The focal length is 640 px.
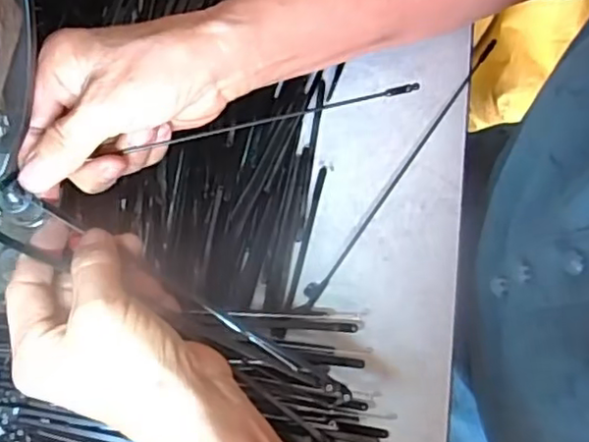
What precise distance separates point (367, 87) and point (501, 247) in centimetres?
12.5

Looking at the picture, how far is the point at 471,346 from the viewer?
0.409 meters

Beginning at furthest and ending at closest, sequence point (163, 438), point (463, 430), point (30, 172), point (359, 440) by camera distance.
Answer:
point (463, 430) → point (359, 440) → point (30, 172) → point (163, 438)

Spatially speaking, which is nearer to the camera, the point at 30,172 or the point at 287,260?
the point at 30,172

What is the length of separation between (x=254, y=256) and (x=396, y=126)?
115 millimetres

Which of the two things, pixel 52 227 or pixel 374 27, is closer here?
pixel 52 227

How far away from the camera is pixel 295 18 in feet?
1.012

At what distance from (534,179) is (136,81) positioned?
0.192 m

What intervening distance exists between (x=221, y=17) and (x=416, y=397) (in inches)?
8.47

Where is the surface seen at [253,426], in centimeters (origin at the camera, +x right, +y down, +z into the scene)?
(-1.7, 8.4, 26.1)

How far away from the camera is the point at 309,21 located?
314mm

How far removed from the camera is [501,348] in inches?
13.08

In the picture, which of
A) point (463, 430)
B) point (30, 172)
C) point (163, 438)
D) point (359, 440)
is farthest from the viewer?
point (463, 430)

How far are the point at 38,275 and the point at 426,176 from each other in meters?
0.216

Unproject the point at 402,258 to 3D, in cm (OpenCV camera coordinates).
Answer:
(6.0, 2.1, 36.0)

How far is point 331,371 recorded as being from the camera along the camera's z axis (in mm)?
341

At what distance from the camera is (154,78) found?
283mm

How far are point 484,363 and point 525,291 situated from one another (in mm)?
86

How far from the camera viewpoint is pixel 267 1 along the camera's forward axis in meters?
0.302

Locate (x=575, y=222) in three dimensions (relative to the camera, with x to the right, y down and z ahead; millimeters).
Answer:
(122, 1, 282)

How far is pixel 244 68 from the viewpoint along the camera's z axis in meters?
0.307

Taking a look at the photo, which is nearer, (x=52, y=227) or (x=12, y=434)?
(x=52, y=227)

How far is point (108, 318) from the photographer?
250mm
